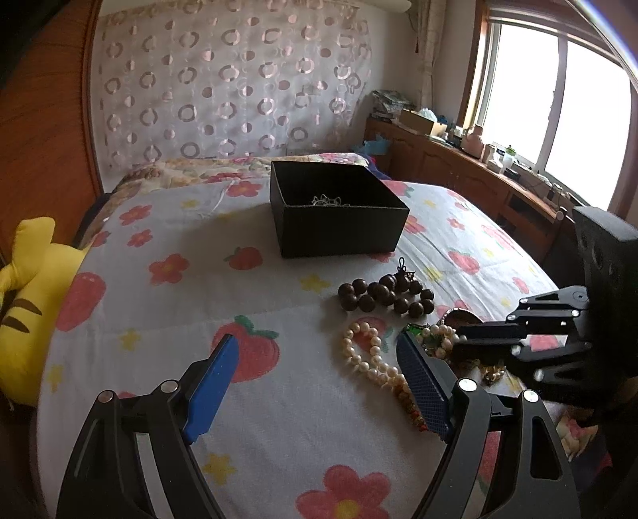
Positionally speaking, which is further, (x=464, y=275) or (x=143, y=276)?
(x=464, y=275)

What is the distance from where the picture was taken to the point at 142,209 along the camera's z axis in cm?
28.0

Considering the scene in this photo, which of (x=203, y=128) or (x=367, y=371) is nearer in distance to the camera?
(x=367, y=371)

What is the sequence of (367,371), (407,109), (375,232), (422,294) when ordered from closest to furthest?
(367,371) → (422,294) → (375,232) → (407,109)

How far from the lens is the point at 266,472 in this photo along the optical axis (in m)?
0.10

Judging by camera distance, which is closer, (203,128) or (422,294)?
(422,294)

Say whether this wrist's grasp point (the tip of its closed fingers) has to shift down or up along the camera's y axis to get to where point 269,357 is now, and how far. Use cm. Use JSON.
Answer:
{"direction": "down", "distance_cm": 2.3}

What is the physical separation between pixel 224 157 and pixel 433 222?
6.357 ft

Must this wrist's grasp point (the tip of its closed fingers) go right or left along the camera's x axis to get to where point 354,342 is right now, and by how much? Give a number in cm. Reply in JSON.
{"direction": "right", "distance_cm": 2.7}

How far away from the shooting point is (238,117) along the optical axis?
1.60m

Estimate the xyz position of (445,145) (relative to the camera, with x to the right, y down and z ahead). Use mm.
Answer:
(876, -868, 1369)

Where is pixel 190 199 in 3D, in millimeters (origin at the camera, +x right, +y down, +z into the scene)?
(-183, -103, 306)

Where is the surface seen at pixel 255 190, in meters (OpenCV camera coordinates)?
(-0.094, -0.120, 0.342)

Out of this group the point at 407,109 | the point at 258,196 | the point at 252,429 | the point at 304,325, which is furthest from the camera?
the point at 407,109

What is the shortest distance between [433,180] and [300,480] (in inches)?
70.07

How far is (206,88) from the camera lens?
1.32 metres

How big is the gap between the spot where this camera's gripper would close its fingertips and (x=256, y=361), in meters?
0.06

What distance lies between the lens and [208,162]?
114.4 cm

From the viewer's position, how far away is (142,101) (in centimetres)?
114.5

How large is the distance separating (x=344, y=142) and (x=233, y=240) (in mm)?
2167

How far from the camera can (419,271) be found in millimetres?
249

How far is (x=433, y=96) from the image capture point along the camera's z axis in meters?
1.60

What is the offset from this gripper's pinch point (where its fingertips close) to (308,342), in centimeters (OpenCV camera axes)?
(-0.7, 1.6, 4.1)

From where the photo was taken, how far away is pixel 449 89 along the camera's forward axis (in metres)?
1.43

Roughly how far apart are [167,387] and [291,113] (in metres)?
2.15

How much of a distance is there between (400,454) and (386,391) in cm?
4.6

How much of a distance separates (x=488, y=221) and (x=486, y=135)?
1.52 meters
